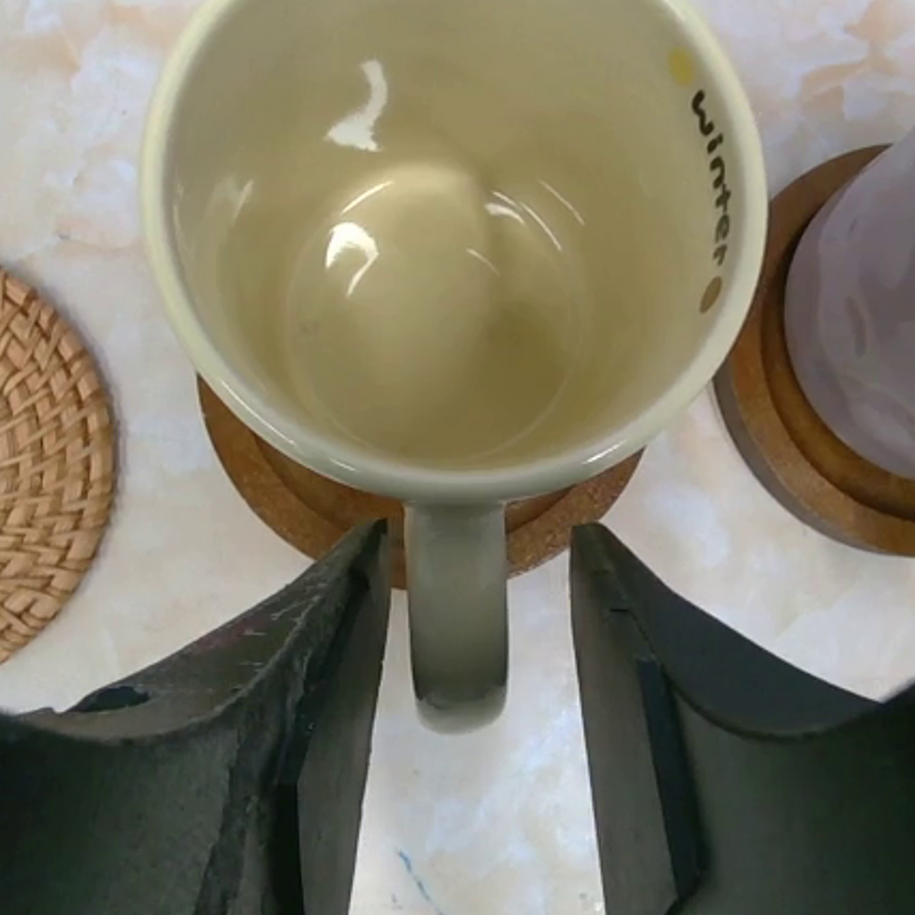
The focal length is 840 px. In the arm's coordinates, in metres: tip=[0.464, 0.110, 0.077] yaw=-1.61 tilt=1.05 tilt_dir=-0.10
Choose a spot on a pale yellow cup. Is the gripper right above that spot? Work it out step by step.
Pale yellow cup: pixel (456, 204)
Where the gripper would land: (481, 543)
Gap right in the picture ≈ -0.007 m
Gap up in the picture ≈ 0.056 m
Picture right, in the arm's axes = (cos(yaw), sin(yaw)) = (cos(-1.61), sin(-1.61)) = (-0.039, -0.999)
Picture up, in the arm's axes = (-sin(yaw), cos(yaw)) = (0.999, -0.039)
Move = gap right · picture right + gap up · picture up = -0.007 · (-0.039, -0.999) + 0.056 · (0.999, -0.039) = (0.056, 0.005) m
New position = tip + move = (0.464, 0.110) + (0.056, 0.005) = (0.520, 0.115) m
Distance to move = √(0.056² + 0.005²) = 0.056 m
Lined up (within 0.02 m)? 0.056 ≥ 0.02, so no
